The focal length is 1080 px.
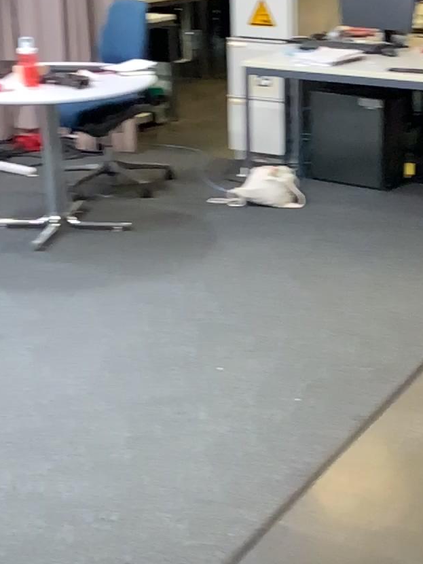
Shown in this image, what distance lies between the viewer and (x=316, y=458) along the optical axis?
312 centimetres

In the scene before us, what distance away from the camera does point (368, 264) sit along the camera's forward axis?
4627 mm

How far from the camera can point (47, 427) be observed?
3.36 metres

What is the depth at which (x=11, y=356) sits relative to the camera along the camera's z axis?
387 centimetres

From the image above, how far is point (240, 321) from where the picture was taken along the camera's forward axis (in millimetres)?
4107

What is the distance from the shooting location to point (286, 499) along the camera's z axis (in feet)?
9.61

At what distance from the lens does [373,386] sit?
3.53 metres

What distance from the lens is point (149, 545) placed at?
2.75 m
